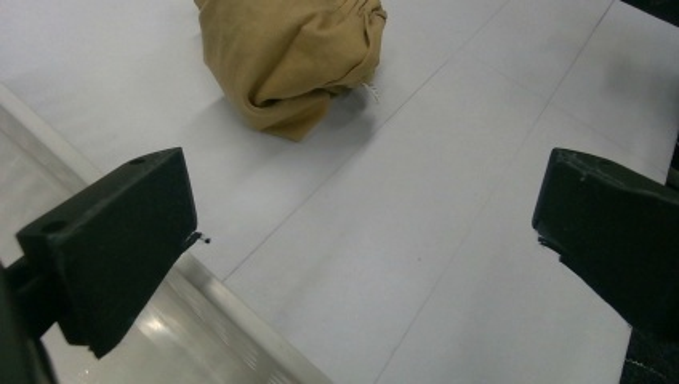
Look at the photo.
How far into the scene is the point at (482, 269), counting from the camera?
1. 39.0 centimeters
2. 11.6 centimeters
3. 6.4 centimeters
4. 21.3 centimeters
4
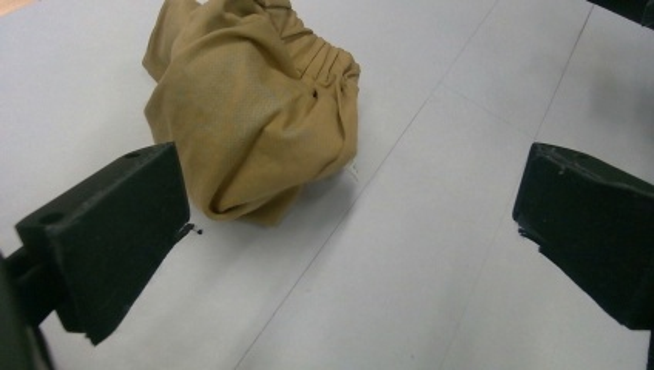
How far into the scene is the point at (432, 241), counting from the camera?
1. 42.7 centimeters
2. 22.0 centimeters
2
